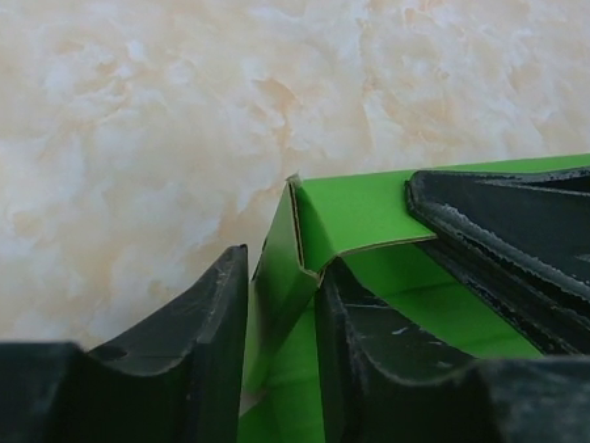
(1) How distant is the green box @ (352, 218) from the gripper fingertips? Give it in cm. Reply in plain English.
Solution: Straight-line range from the fingertips to the green box @ (352, 218): 4.5 cm.
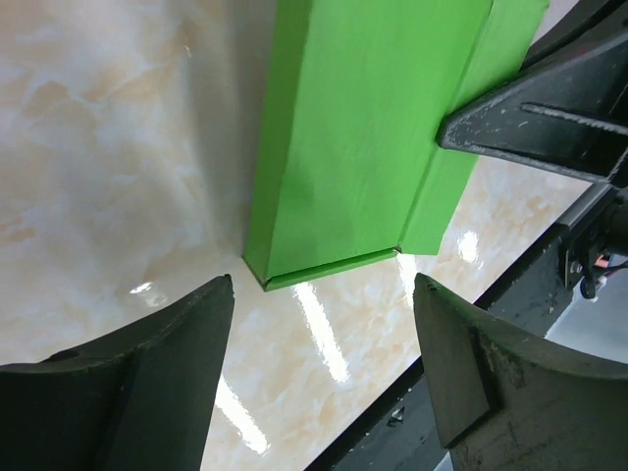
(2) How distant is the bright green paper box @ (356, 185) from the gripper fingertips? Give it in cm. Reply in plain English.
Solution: Straight-line range from the fingertips to the bright green paper box @ (356, 185): 4.3 cm.
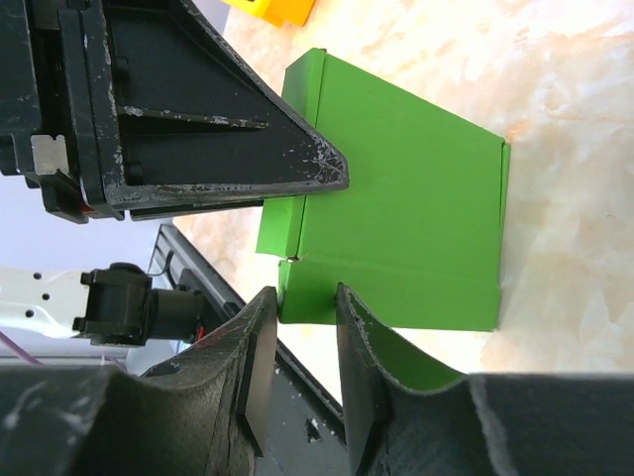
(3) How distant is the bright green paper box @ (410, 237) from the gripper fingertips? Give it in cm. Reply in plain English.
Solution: Straight-line range from the fingertips to the bright green paper box @ (410, 237): 5.4 cm.
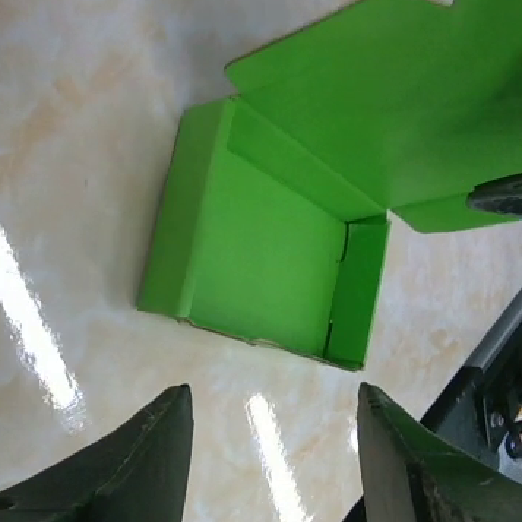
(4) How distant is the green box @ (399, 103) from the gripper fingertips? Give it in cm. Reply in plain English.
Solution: Straight-line range from the fingertips to the green box @ (399, 103): 11.9 cm.
